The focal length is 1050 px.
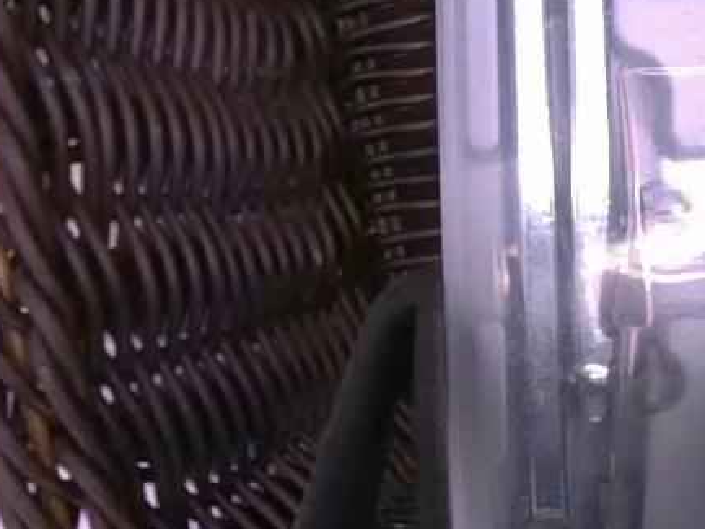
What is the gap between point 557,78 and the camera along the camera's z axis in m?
0.143

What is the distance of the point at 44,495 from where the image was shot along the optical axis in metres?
0.147

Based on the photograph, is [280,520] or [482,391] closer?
[482,391]

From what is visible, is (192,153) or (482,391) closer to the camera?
(482,391)

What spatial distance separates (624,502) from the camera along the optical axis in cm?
14.3

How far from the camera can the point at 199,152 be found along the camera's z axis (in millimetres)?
186

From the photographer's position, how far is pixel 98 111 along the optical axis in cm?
16.4

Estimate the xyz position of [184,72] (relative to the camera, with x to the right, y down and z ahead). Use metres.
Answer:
(-0.027, -0.032, 0.187)

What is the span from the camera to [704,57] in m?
0.140

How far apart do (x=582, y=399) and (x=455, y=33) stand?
54 mm

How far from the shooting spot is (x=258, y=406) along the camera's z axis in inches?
7.28

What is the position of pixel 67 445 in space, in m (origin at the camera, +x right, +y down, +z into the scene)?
(-0.037, 0.024, 0.147)

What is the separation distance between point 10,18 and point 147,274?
0.132 ft

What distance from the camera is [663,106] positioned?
14.1 cm

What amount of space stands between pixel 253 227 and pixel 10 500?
0.223ft

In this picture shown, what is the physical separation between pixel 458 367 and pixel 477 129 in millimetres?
33

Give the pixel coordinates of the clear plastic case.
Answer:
(601, 292)
